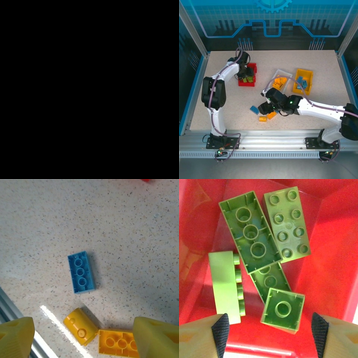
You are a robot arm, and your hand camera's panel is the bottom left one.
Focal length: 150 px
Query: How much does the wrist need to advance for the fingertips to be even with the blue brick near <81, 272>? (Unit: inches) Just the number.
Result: 5.6
